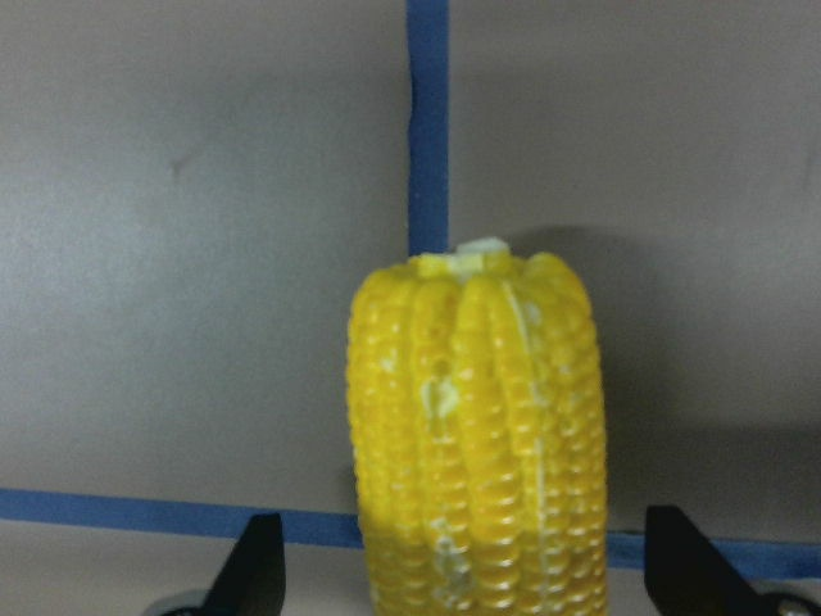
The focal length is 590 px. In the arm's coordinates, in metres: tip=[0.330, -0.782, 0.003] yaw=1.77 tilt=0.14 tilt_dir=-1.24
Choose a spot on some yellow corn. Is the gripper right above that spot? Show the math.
Yellow corn: pixel (477, 413)
Where the gripper would land: (460, 523)
Gap right in the image ≈ 0.007 m
Gap up in the image ≈ 0.046 m
Image right, in the arm's axes = (cos(yaw), sin(yaw)) = (cos(1.77), sin(1.77)) = (-0.198, 0.980)
Image up, in the arm's axes = (-sin(yaw), cos(yaw)) = (-0.980, -0.198)
Move = gap right × image right + gap up × image up = 0.007 × (-0.198, 0.980) + 0.046 × (-0.980, -0.198) = (-0.046, -0.002) m
Goal = tip + move = (0.330, -0.782) + (-0.046, -0.002) = (0.284, -0.784) m
Distance to move = √((-0.046)² + (-0.002)²) = 0.046 m
Lined up (within 0.02 m)? 0.046 ≥ 0.02, so no
